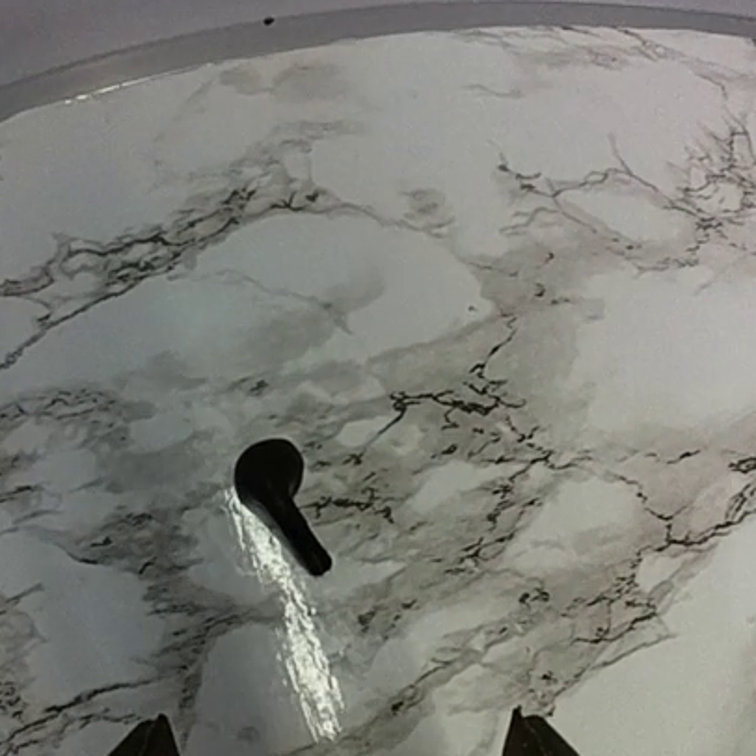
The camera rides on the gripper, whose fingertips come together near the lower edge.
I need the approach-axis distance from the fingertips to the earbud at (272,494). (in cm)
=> Roughly 5.9 cm.
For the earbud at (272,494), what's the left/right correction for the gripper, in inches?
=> Estimate: 0.6 in left.
